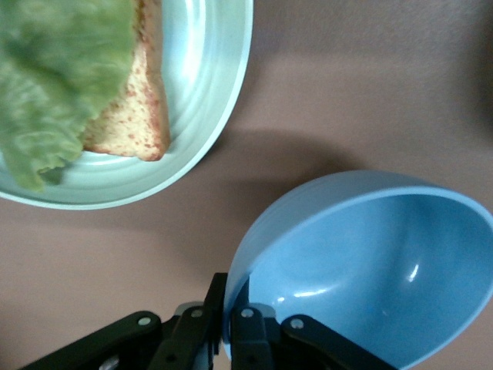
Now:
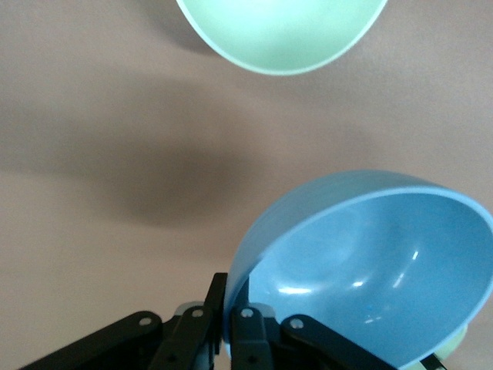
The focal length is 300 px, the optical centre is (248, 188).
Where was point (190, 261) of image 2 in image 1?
[473, 358]
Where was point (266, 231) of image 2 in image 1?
moved
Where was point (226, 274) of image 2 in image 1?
on the gripper
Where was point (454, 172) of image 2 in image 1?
out of view
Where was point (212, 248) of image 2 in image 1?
out of view
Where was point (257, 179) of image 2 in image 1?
out of view
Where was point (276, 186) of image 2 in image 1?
out of view
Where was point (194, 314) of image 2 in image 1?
on the gripper
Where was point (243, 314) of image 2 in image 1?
on the gripper
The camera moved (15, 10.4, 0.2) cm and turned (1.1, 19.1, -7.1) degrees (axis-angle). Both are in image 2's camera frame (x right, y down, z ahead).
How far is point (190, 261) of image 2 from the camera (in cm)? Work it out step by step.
In image 1: (473, 358)
Lens distortion: small
Corrected for the turn = (473, 358) rotated by (-1.1, -19.1, 7.1) degrees = (327, 356)
Parallax in x = 327 - 190 = 137 px
Pixels from centre = 327 - 248 = 79 px
Depth = (focal length * move right - pixels from centre * move ahead) / parallax = (300 * 15 - 79 * 0.2) / 137 = (4500 - 15.8) / 137 = 4484.2 / 137 = 32.7 cm
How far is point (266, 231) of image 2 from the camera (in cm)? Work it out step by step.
In image 1: it moved, so can't triangulate
Depth by eye: about 12.3 cm
